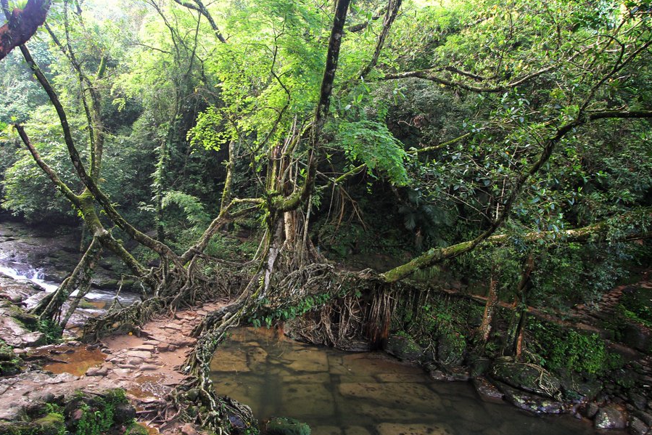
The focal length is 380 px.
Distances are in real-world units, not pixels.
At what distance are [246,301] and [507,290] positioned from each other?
23.7 feet

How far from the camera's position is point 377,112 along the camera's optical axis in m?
8.85

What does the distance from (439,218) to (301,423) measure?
25.8 feet

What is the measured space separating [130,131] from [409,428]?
1620 centimetres

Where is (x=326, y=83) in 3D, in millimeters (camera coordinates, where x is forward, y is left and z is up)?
(4522, 21, 1555)

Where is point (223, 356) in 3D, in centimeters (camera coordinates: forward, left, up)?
(850, 235, -316)

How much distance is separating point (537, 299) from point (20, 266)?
15.8m

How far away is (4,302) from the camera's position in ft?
19.7

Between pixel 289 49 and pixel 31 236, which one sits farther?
pixel 31 236

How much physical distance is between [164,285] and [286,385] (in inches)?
130

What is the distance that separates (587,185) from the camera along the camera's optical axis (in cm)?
1061

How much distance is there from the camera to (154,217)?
14408mm

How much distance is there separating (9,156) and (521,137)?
19.4 metres

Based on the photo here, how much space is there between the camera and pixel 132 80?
12579 millimetres

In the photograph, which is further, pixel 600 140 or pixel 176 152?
pixel 176 152

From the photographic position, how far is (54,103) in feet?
18.0

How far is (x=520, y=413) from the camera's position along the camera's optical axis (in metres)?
8.55

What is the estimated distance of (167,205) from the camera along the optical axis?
45.8 ft

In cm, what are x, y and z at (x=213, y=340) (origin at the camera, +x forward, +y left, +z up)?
(576, 175, -191)

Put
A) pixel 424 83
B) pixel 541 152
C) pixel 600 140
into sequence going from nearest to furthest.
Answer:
pixel 541 152
pixel 600 140
pixel 424 83

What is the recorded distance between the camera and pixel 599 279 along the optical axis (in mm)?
8947

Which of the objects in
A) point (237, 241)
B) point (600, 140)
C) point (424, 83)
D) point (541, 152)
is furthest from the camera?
point (237, 241)

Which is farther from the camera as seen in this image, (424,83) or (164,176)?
(164,176)
